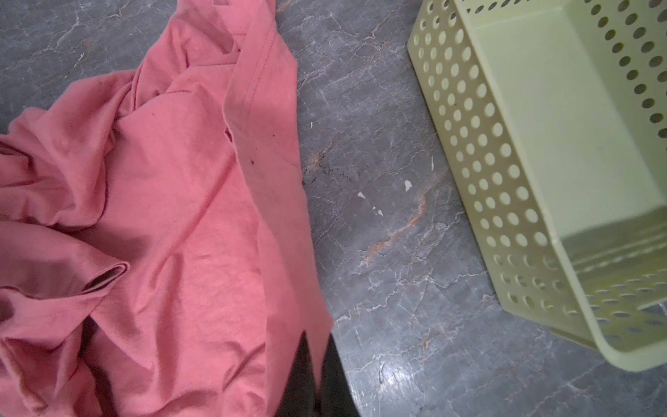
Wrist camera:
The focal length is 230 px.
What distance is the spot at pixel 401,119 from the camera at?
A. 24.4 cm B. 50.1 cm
A. 24.4 cm
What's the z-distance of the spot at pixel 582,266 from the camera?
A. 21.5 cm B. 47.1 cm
A. 21.5 cm
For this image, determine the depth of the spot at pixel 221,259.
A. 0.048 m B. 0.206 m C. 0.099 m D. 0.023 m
B. 0.206 m
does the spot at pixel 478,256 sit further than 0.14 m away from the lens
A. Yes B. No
A. Yes
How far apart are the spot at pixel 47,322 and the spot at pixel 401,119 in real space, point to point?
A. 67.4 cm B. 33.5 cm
B. 33.5 cm
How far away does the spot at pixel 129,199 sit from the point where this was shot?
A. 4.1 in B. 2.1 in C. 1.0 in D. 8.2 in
D. 8.2 in
